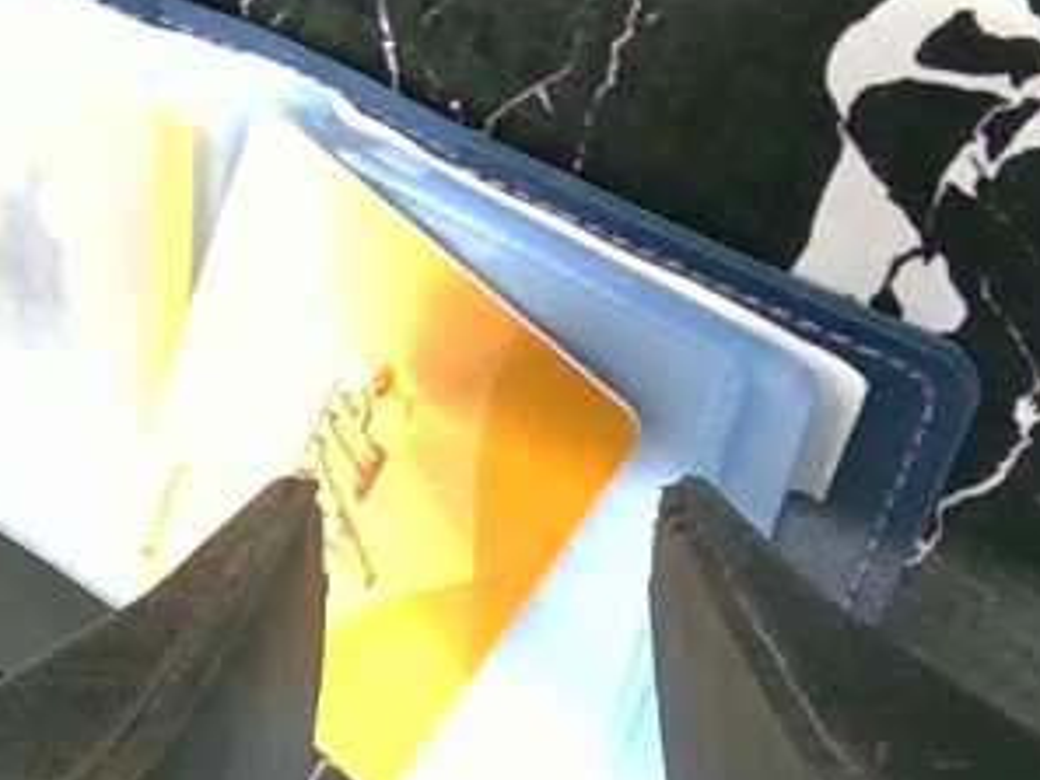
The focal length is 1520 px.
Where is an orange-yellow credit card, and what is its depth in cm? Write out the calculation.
Location: (362, 379)
Edges: (183, 335), (516, 613)
Size in the image = √((516 - 183)² + (613 - 335)²) = 434 px
Real size ≈ 5.4 cm
Distance = focal length × real size / size in the image = 1520 × 5.4 / 434 = 18.9 cm
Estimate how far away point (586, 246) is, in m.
0.155
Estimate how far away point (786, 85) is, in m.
0.141
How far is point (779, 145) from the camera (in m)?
0.144
